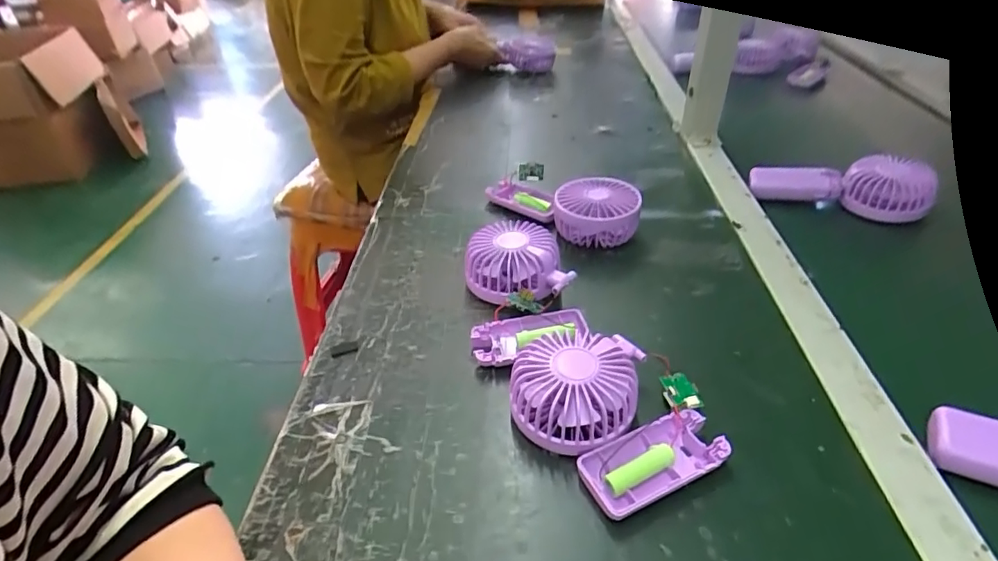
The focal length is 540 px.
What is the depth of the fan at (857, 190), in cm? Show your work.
Edge pixels: (752, 168), (935, 202)
Real span ≈ 20.9 cm
Apparent span = √((935 - 752)² + (202 - 168)²) = 186 px
Depth = focal length × real span / apparent span = 540 × 20.9 / 186 = 60.7 cm
